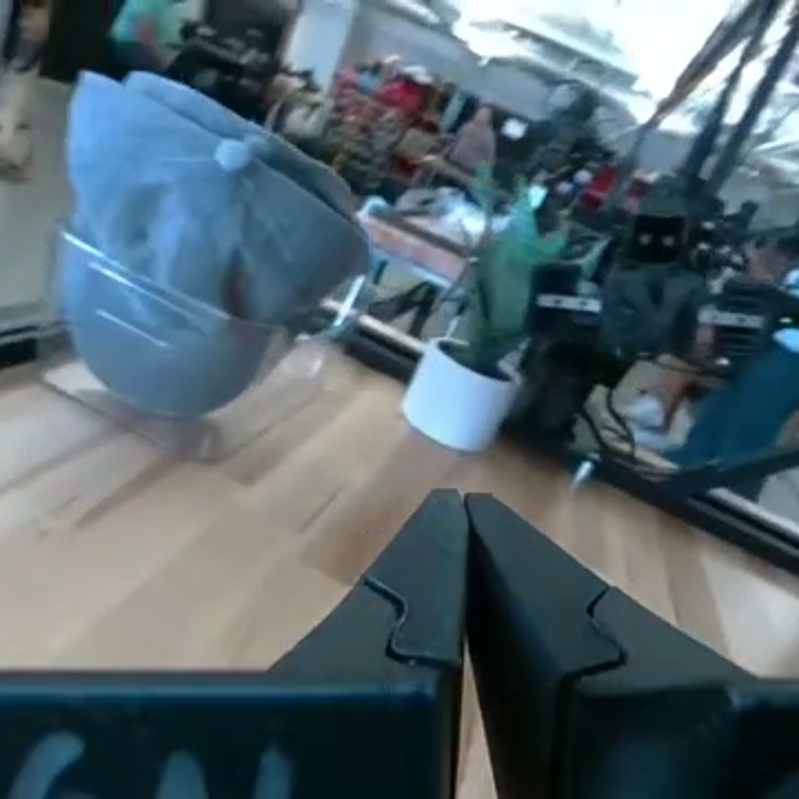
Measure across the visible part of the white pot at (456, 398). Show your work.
Actual size ~ 9.8 cm
Edges: (411, 377), (500, 421)
Apparent size = sqrt((500 - 411)**2 + (421 - 377)**2) = 99 px
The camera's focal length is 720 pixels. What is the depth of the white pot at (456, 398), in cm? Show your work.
Distance from the camera = focal length * actual size / apparent size = 720 * 9.8 / 99 = 71.3 cm
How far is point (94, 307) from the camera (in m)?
0.46
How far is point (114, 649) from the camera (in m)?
0.33
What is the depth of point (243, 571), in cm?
41.1
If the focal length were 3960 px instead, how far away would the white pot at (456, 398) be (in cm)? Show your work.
Distance from the camera = focal length * actual size / apparent size = 3960 * 9.8 / 99 = 392.0 cm
